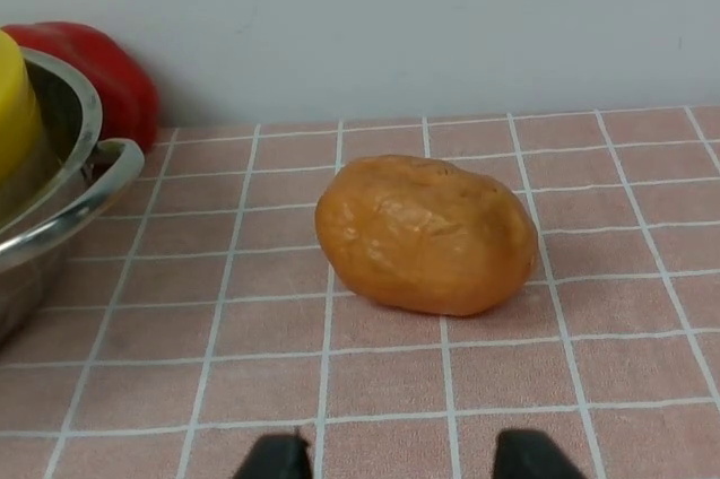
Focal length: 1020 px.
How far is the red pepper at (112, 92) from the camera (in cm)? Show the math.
Physical span: about 8.1 cm
Opposite edges: (47, 22), (155, 138)
Span in the image = sqrt((155 - 47)^2 + (138 - 22)^2) = 158 px
Distance from the camera = focal length * physical span / span in the image = 1020 * 8.1 / 158 = 52.3 cm
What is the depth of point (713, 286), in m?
0.419
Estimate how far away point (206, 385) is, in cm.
39.5
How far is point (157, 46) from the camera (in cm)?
56.8
